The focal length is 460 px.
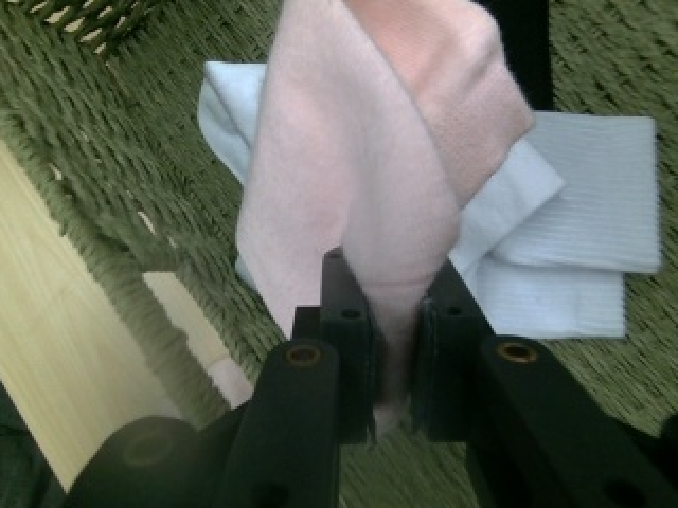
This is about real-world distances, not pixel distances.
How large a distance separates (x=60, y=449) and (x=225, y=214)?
177 millimetres

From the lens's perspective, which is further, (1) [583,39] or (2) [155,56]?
(2) [155,56]

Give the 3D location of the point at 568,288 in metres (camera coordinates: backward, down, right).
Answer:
(-0.206, 0.016, 0.103)

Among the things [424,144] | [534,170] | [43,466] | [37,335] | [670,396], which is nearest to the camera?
[424,144]

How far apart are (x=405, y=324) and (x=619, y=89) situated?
0.620 feet

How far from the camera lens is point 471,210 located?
0.635 feet

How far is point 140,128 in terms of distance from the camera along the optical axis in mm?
246

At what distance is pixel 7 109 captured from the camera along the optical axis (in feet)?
0.476

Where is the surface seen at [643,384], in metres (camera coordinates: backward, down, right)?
(-0.208, 0.059, 0.138)

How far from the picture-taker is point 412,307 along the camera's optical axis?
0.088 m

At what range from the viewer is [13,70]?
0.165 m

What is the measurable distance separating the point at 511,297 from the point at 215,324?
0.132 m

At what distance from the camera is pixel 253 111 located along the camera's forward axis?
0.689ft

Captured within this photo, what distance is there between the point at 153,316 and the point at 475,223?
5.12 inches

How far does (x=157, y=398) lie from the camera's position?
0.861 feet

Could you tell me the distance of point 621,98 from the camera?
209 mm

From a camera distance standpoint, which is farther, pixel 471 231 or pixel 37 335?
pixel 37 335
